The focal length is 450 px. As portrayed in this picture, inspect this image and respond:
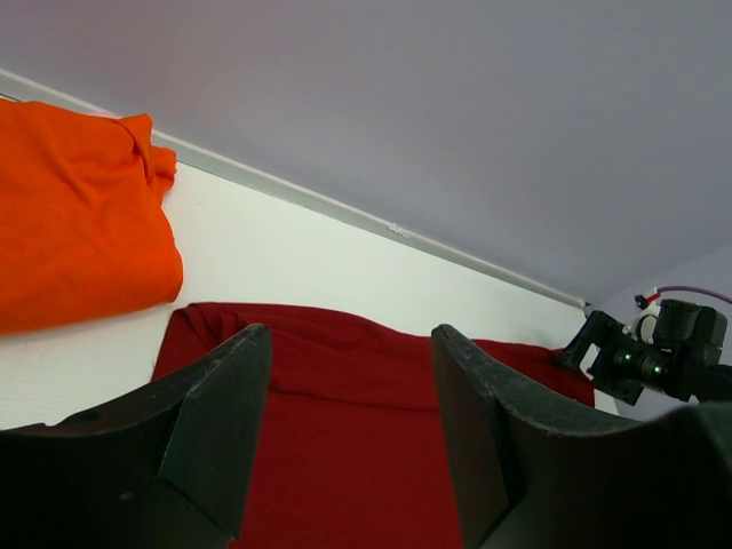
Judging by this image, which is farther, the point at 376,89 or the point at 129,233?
the point at 376,89

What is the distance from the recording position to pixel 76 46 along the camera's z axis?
17.12 inches

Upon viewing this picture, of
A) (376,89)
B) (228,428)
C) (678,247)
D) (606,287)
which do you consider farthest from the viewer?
(606,287)

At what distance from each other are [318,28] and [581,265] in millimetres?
660

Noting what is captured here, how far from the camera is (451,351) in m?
0.113

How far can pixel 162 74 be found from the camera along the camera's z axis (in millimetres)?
467

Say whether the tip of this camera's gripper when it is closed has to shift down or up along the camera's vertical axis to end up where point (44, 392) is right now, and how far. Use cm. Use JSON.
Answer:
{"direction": "down", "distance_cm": 6.8}

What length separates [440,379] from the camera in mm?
130

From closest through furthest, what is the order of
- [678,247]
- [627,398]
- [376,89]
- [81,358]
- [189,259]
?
1. [81,358]
2. [189,259]
3. [376,89]
4. [627,398]
5. [678,247]

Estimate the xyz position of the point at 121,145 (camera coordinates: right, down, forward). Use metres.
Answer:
(-0.215, -0.118, 0.386)

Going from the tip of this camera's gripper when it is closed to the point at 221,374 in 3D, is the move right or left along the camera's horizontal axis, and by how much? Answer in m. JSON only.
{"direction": "left", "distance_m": 0.027}

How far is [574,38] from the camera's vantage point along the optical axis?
17.84 inches

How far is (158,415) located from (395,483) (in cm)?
45.1

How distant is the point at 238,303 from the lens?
0.458m

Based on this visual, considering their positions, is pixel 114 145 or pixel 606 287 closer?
pixel 114 145

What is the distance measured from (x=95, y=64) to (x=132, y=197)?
18.1cm

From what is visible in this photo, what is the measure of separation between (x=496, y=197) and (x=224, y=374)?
24.87 inches

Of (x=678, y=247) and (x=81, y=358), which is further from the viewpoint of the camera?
(x=678, y=247)

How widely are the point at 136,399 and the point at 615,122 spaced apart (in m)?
0.631

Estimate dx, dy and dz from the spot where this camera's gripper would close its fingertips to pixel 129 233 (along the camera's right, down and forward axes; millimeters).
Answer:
(-195, -56, 223)

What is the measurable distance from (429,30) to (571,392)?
1.942 ft

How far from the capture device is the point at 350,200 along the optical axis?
66.1 cm

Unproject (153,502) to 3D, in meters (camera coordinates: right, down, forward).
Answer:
(-0.034, 0.035, 0.069)

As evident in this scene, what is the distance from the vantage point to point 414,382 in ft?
1.786

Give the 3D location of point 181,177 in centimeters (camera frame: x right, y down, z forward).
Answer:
(-21.3, -11.7, 50.5)

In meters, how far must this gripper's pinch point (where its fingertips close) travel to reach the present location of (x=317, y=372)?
0.337

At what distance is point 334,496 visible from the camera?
1.406 ft
